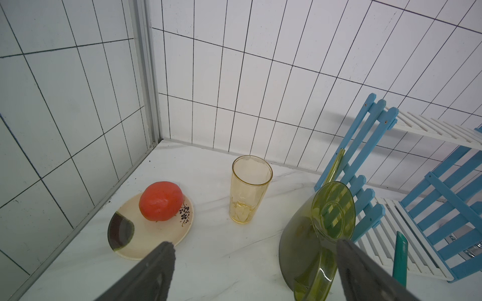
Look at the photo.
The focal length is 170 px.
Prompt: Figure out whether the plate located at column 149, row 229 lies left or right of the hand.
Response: left

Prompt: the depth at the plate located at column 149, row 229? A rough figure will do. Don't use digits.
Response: thirty-four centimetres

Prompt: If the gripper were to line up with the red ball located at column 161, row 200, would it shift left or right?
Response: left

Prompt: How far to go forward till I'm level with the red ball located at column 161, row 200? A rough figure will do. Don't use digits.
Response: nineteen centimetres

